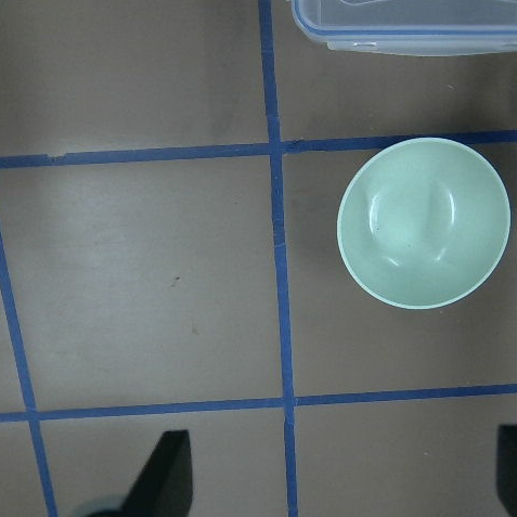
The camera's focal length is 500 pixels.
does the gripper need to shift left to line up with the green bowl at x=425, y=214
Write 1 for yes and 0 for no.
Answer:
0
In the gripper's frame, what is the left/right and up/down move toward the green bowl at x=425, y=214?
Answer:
9.4 centimetres to the right; 6.4 centimetres up
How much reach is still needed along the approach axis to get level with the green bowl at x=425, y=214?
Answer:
approx. 29.0 centimetres
